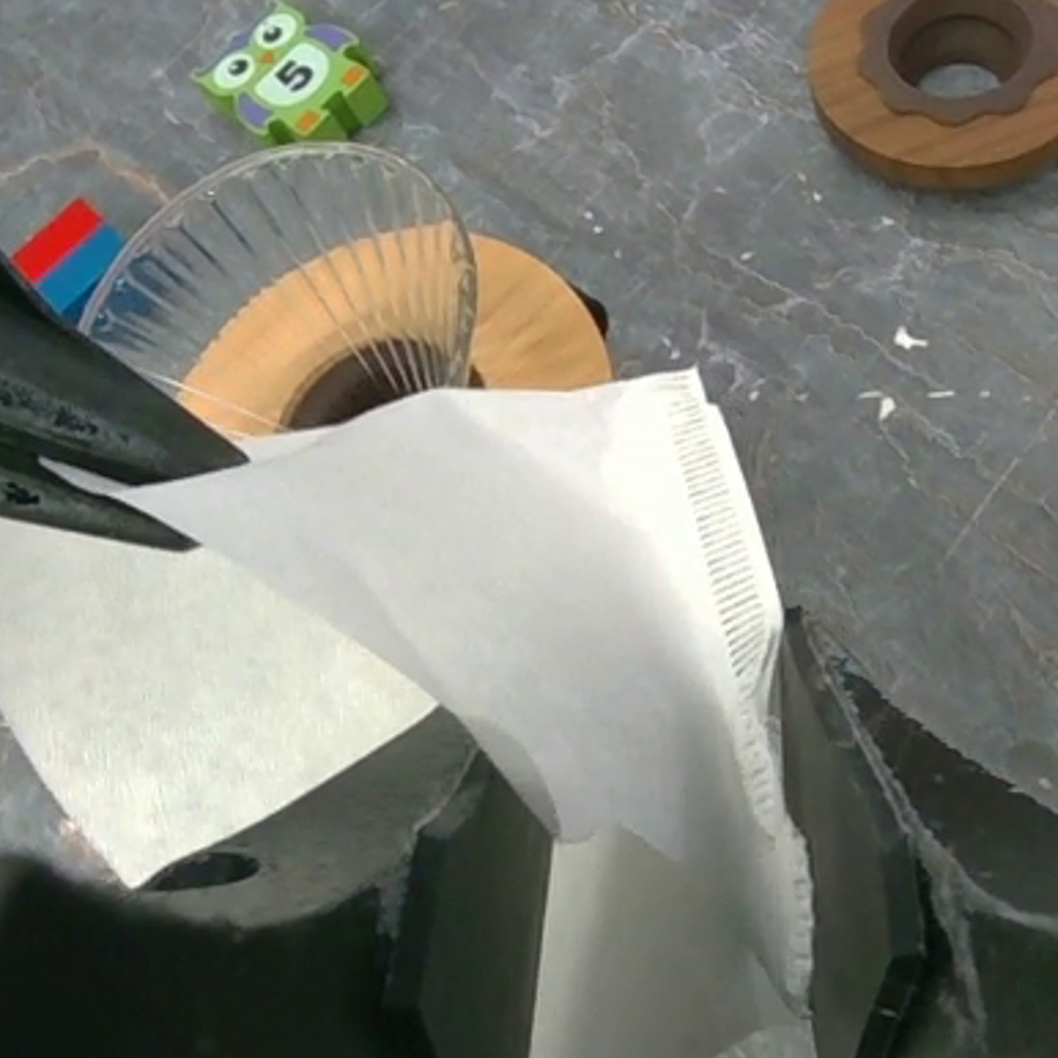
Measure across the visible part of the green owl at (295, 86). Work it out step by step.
Physical size ≈ 5.3 cm
Edge pixels: (253, 129), (350, 32)
Apparent size = √((350 - 253)² + (129 - 32)²) = 137 px
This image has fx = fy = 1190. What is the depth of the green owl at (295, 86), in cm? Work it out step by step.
Depth = focal length · physical size / apparent size = 1190 · 5.3 / 137 = 46.0 cm
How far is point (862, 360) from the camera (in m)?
0.380
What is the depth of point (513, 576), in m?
0.132
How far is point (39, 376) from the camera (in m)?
0.113
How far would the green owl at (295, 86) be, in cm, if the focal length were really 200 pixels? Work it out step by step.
Depth = focal length · physical size / apparent size = 200 · 5.3 / 137 = 7.7 cm
